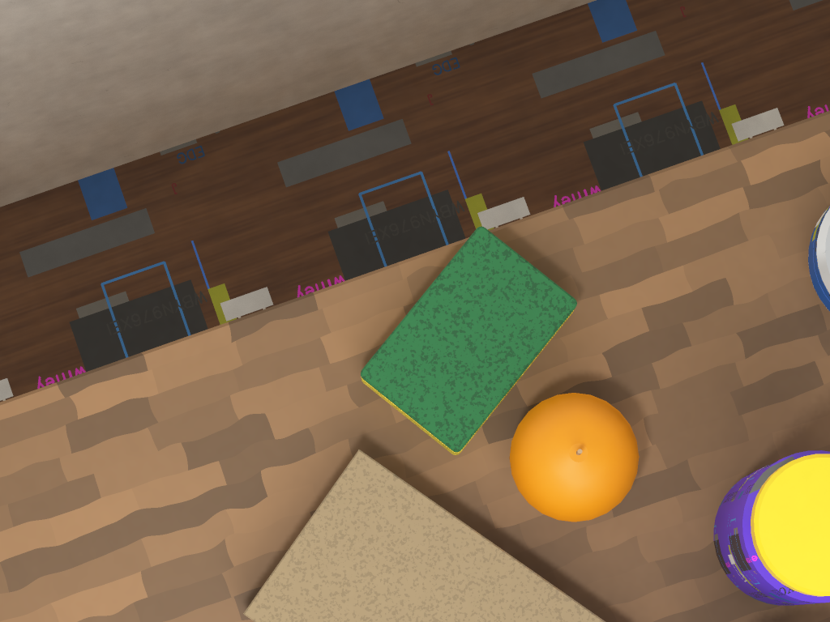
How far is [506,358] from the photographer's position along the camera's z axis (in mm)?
1273

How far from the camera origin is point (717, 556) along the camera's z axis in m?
1.28

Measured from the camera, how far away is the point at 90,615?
127.9cm

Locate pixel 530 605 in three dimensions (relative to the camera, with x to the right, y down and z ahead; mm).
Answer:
(61, 156, 1246)

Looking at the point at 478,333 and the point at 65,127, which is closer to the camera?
the point at 478,333

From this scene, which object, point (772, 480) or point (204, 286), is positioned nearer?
point (772, 480)

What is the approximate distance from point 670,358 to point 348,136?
100.3 cm

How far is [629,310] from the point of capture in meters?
1.30

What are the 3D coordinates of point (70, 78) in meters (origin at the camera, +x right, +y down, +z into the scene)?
(-0.279, -0.188, 1.909)

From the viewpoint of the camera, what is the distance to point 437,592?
1.25 m

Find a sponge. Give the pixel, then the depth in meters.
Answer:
(468, 340), 1.274 meters

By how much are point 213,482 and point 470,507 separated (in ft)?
0.46

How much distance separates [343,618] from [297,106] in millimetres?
1087

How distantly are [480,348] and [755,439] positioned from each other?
16.1 cm

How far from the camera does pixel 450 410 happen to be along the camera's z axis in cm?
126.9

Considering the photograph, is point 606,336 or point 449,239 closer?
point 606,336

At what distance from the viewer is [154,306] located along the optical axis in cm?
224.0

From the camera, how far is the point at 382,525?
1.25m
